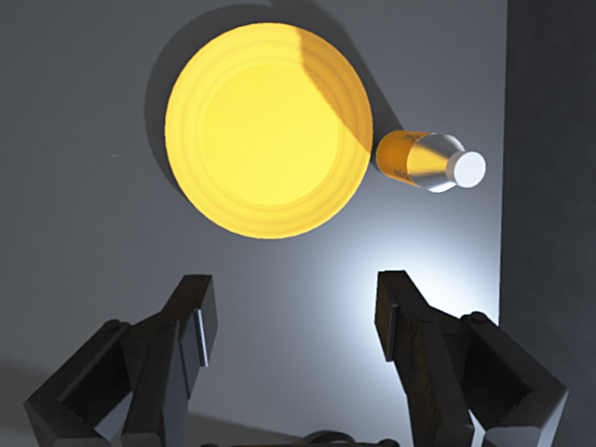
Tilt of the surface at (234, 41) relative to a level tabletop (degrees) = 23
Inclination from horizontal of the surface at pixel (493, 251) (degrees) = 0
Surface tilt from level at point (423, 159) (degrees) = 64
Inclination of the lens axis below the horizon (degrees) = 69
